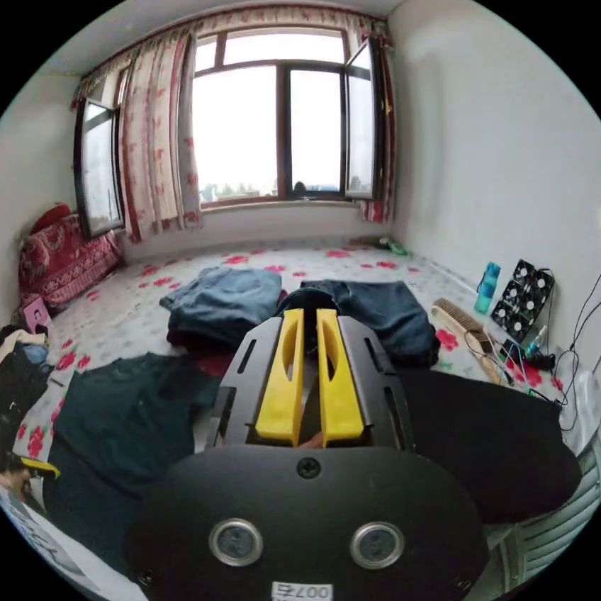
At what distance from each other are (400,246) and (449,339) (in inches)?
44.85

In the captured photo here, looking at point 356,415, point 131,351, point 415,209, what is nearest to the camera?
point 356,415

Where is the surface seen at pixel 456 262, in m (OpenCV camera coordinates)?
(0.989, -0.259, 1.035)

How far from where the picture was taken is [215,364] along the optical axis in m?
0.513

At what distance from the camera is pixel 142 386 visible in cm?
40.1

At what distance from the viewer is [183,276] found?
1148 millimetres

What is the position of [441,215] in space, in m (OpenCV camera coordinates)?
(0.929, -0.581, 1.062)

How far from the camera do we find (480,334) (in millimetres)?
555

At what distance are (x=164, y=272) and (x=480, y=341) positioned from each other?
1.808m

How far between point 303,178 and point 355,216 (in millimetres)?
595

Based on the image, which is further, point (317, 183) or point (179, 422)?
point (317, 183)

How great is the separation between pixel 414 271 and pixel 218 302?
118.8 centimetres

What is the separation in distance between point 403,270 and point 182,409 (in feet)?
4.315

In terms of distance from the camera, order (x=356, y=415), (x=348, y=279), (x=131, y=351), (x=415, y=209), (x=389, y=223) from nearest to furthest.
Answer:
(x=356, y=415) → (x=131, y=351) → (x=348, y=279) → (x=415, y=209) → (x=389, y=223)

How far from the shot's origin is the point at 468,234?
2.935ft

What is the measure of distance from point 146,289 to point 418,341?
1368 mm

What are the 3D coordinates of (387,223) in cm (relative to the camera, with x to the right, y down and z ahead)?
(79.8, -72.0, 167.8)

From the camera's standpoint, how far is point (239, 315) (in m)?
0.462

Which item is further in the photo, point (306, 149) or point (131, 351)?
point (306, 149)

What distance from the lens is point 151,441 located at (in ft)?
0.913

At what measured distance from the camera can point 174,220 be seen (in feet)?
4.708

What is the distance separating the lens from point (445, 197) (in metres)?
0.986
